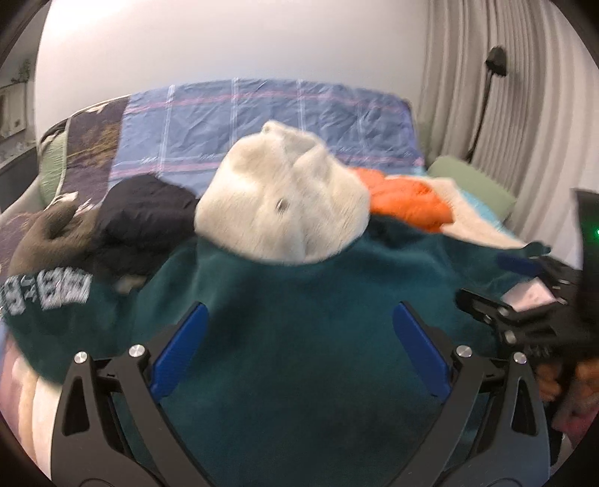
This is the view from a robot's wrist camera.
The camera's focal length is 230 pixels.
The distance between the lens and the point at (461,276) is 31.4 cm.
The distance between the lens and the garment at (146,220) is 26.4 cm.
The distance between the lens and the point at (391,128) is 106.8 cm.
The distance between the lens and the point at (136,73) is 71.8 cm.
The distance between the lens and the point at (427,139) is 129.3 cm.
